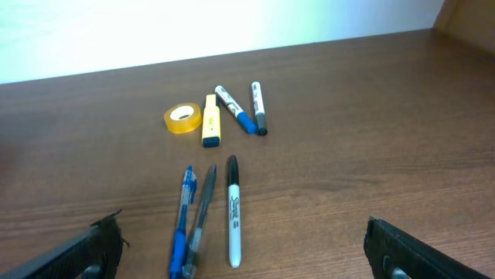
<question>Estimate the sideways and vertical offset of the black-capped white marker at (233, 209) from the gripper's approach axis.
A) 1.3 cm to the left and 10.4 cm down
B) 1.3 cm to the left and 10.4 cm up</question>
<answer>A</answer>
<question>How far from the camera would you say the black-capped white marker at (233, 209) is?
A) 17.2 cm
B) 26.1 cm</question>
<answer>B</answer>
